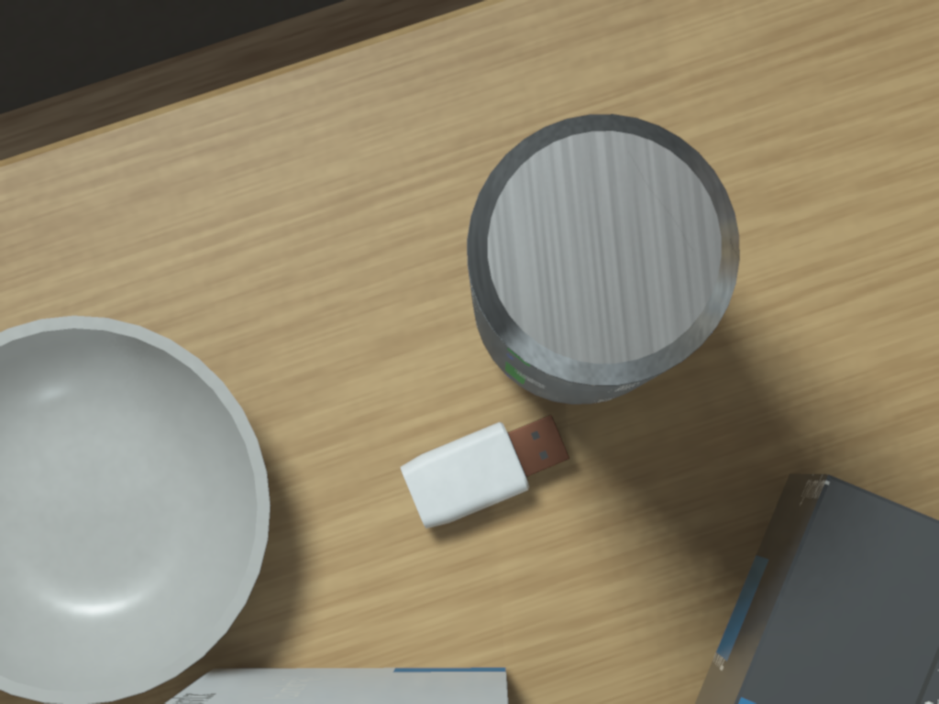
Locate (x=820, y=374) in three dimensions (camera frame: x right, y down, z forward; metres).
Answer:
(0.088, 0.006, 0.564)

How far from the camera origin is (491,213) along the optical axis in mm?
433

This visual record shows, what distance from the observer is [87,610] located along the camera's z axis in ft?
1.832

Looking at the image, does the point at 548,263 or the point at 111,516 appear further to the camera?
the point at 111,516

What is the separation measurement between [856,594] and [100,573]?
7.43 inches

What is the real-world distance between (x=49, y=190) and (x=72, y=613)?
0.107 meters

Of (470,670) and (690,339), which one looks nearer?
(690,339)

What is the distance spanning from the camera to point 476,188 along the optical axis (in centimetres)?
56.8

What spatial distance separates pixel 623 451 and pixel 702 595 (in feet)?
0.135

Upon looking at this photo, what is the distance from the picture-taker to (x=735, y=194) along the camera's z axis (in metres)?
0.567

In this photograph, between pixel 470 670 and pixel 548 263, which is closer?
pixel 548 263

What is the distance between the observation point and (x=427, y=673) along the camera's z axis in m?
0.546

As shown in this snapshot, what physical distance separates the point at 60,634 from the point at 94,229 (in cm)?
10.2

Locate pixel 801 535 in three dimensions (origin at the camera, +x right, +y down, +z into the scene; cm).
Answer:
(7.4, 4.1, 49.8)

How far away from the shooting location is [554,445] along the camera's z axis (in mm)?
557

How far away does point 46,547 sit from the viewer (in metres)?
0.560

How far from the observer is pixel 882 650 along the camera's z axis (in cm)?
49.4
